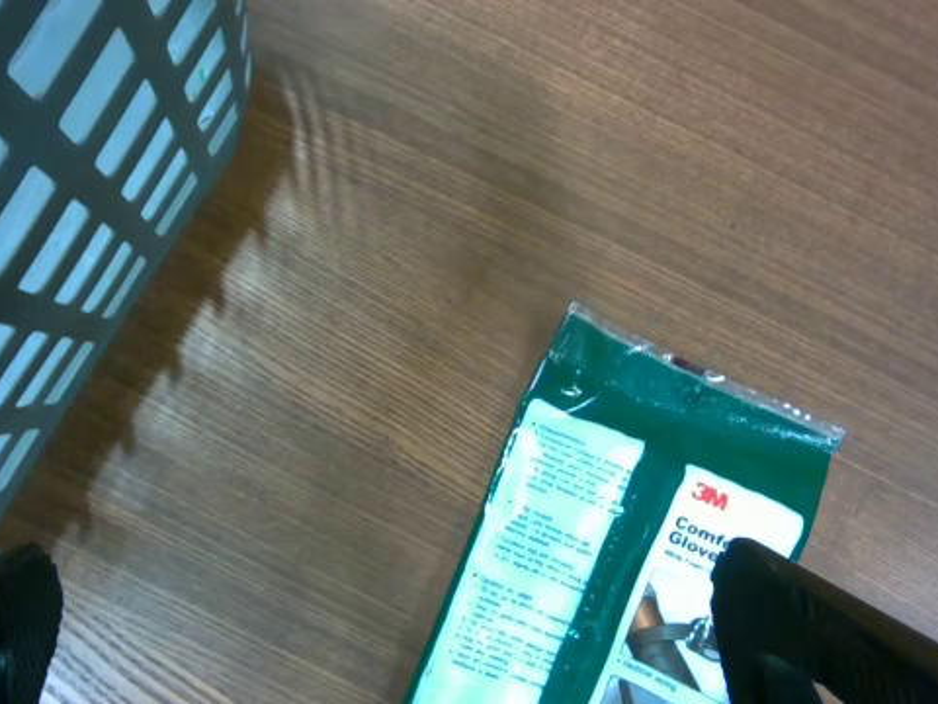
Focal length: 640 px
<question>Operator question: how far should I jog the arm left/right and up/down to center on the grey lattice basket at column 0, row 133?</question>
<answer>75 mm to the left; 57 mm up</answer>
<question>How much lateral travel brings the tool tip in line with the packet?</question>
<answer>114 mm to the right</answer>
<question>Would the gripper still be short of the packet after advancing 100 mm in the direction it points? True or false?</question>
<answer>True</answer>
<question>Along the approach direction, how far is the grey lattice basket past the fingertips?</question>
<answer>Roughly 57 mm</answer>
